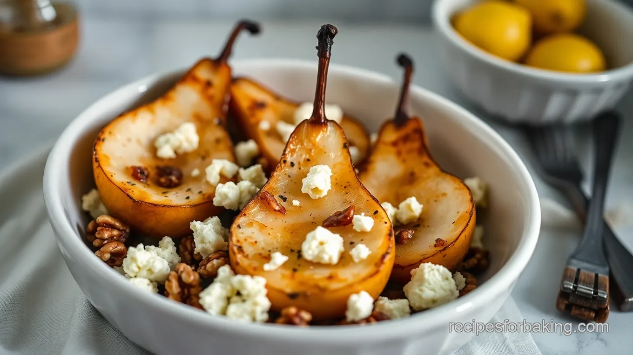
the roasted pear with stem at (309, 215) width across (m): 0.067
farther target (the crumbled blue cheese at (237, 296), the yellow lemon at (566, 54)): yellow lemon
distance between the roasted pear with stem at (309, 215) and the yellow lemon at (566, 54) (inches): 9.3
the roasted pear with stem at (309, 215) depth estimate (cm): 40.8
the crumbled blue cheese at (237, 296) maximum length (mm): 27
